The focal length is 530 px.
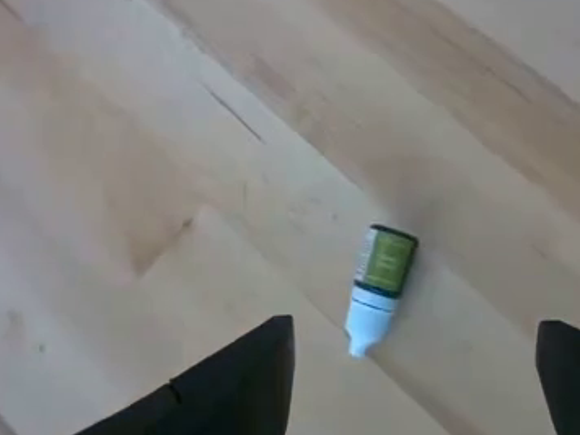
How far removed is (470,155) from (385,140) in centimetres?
3.3

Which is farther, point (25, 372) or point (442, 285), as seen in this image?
point (25, 372)

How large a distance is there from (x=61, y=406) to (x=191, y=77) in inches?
5.93

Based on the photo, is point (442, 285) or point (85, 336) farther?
point (85, 336)

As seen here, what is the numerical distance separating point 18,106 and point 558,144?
0.764 ft

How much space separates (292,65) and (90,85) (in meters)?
0.09

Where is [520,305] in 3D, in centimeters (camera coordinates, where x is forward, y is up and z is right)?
(18.4, -3.2, 8.5)

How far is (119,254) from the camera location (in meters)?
0.24

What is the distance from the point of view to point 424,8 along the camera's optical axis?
0.21 metres

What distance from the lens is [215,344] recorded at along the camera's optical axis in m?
0.22

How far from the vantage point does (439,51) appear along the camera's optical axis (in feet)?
0.67

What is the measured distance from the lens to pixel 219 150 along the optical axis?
22.7cm

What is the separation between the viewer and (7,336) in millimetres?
248

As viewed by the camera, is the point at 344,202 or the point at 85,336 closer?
the point at 344,202

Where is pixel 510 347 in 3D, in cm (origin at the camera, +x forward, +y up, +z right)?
(18.3, -4.8, 8.1)

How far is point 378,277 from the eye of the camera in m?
0.18

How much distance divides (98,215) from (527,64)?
0.19m

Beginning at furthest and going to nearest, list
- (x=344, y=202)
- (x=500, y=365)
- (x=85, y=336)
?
(x=85, y=336), (x=344, y=202), (x=500, y=365)

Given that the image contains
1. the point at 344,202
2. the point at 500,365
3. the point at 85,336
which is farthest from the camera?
the point at 85,336

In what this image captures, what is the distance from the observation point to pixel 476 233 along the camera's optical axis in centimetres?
19.1

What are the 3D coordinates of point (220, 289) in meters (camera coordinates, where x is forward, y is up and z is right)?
(0.220, -0.029, -0.027)

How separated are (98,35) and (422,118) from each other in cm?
14.9

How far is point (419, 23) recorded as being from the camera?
0.21 metres
